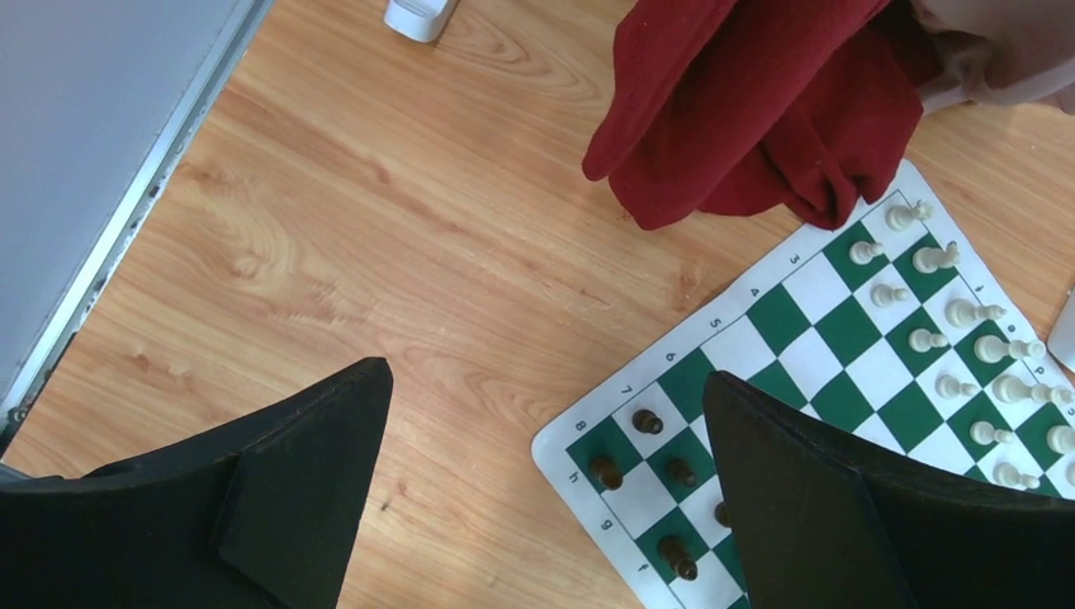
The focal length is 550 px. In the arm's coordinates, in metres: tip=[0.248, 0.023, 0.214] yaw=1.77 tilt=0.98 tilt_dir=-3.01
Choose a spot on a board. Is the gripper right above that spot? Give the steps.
Board: pixel (792, 330)
Going straight down, the gripper lands at: (514, 371)
Gap right in the image ~ 0.187 m
Gap up in the image ~ 0.031 m
Image right, in the arm's axes = (cos(yaw), sin(yaw)) = (cos(1.77), sin(1.77)) = (-0.198, 0.980)
Image up, in the arm's axes = (-sin(yaw), cos(yaw)) = (-0.980, -0.198)
Move = gap right * image right + gap up * image up = 0.187 * (-0.198, 0.980) + 0.031 * (-0.980, -0.198) = (-0.067, 0.177) m
New position = tip + move = (0.248, 0.023) + (-0.067, 0.177) = (0.181, 0.200) m
Length of the move = sqrt((-0.067)**2 + 0.177**2) = 0.189 m
Lined up (within 0.02 m)? 0.189 >= 0.02, so no
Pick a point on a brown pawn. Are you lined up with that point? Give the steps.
Brown pawn: pixel (673, 552)
Going straight down, the gripper lands at: (514, 371)
Gap right in the image ~ 0.099 m
Gap up in the image ~ -0.109 m
Image right, in the arm's axes = (cos(yaw), sin(yaw)) = (cos(1.77), sin(1.77)) = (-0.198, 0.980)
Image up, in the arm's axes = (-sin(yaw), cos(yaw)) = (-0.980, -0.198)
Move = gap right * image right + gap up * image up = 0.099 * (-0.198, 0.980) + (-0.109) * (-0.980, -0.198) = (0.087, 0.119) m
New position = tip + move = (0.248, 0.023) + (0.087, 0.119) = (0.335, 0.142) m
Length of the move = sqrt(0.087**2 + 0.119**2) = 0.147 m
Lined up (within 0.02 m)? 0.147 >= 0.02, so no
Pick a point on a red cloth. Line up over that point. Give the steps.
Red cloth: pixel (763, 117)
Going straight down, the gripper lands at: (514, 371)
Gap right in the image ~ 0.074 m
Gap up in the image ~ 0.087 m
Image right, in the arm's axes = (cos(yaw), sin(yaw)) = (cos(1.77), sin(1.77)) = (-0.198, 0.980)
Image up, in the arm's axes = (-sin(yaw), cos(yaw)) = (-0.980, -0.198)
Move = gap right * image right + gap up * image up = 0.074 * (-0.198, 0.980) + 0.087 * (-0.980, -0.198) = (-0.100, 0.055) m
New position = tip + move = (0.248, 0.023) + (-0.100, 0.055) = (0.148, 0.078) m
Length of the move = sqrt((-0.100)**2 + 0.055**2) = 0.114 m
Already lined up (within 0.02 m)? 0.114 >= 0.02, so no
